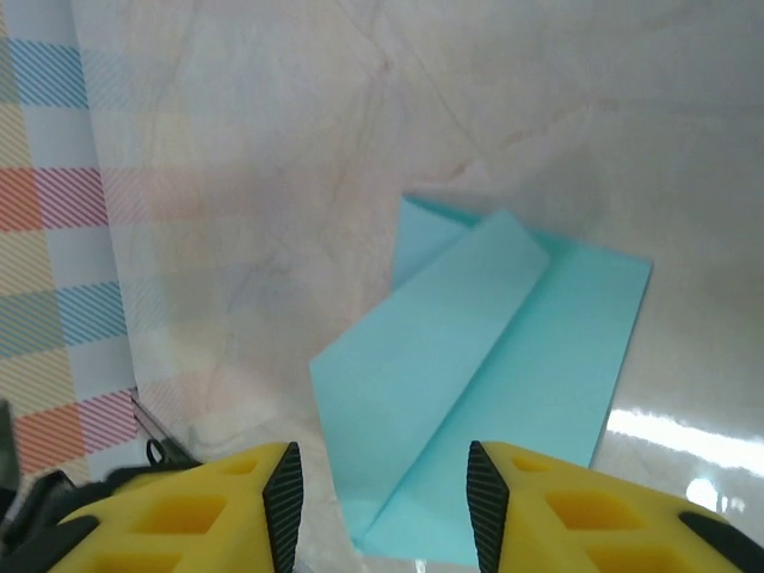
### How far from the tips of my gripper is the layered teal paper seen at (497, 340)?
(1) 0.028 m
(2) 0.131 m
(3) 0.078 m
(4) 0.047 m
(3)

